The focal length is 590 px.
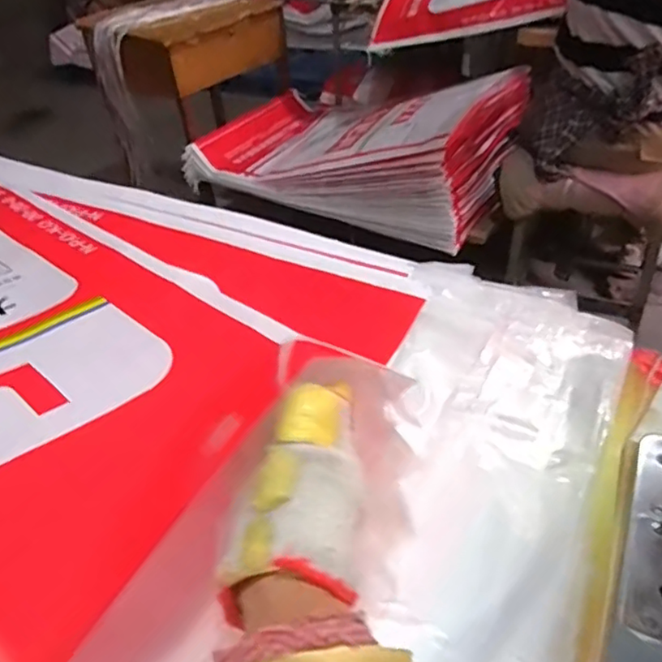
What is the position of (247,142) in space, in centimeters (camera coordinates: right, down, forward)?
(-28.9, -65.6, 204.1)

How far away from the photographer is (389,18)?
5.934 ft

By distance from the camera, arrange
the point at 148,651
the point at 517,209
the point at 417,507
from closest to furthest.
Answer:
1. the point at 148,651
2. the point at 417,507
3. the point at 517,209

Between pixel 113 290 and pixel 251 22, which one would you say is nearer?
pixel 113 290

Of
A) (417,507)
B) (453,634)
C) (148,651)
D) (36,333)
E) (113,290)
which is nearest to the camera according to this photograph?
(148,651)

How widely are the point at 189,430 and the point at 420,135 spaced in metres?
1.283

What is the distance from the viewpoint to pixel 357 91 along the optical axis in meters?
2.192

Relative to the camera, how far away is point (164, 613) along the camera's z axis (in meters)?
0.324

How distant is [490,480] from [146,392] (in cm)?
26.6

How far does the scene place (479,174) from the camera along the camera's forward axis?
161.2 cm

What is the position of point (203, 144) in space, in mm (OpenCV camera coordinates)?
(-430, -627, 1975)

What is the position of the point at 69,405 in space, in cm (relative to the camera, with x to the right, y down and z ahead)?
(-19.1, 5.4, 42.8)

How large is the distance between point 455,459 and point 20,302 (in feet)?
1.372

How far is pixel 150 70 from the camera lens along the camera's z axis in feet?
6.239

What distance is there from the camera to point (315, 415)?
0.287 m

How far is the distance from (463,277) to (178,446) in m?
0.347

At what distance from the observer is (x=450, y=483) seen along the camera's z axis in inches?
16.88

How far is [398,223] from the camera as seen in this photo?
5.272ft

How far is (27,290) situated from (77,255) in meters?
0.078

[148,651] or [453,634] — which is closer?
[148,651]

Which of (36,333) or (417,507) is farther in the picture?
(36,333)

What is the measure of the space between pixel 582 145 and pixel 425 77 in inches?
52.48

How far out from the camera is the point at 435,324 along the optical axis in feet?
1.832
